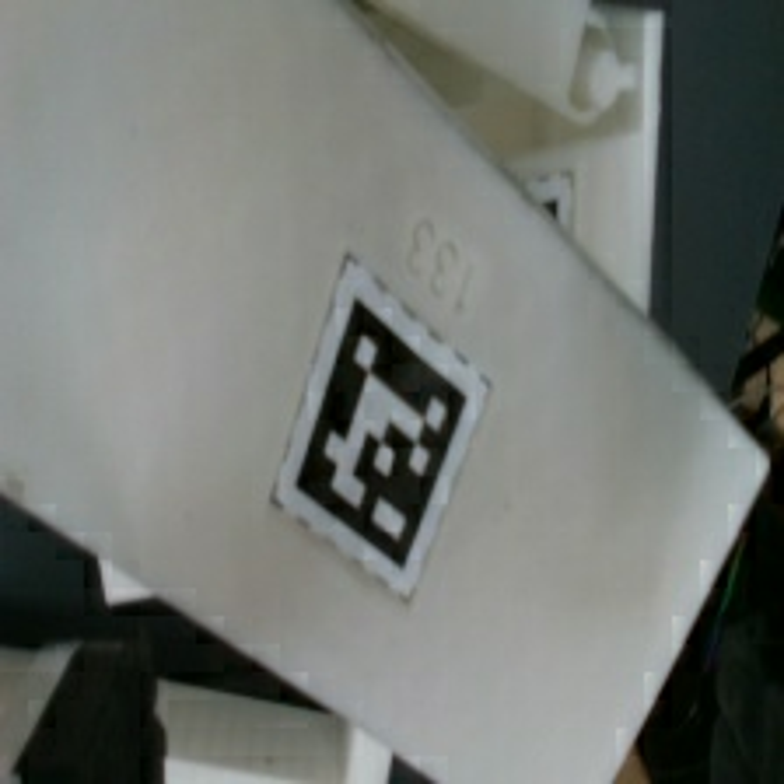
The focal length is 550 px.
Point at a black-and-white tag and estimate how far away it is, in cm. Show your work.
Pixel: (386, 425)
Edges: (307, 402), (462, 457)
Apparent size = √((462 − 307)² + (457 − 402)²) = 164 px
True size ≈ 2.5 cm
Depth = focal length × true size ÷ apparent size = 550 × 2.5 ÷ 164 = 8.4 cm
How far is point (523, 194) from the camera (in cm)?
8.0
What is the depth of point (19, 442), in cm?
7.8
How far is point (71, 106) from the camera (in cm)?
7.0
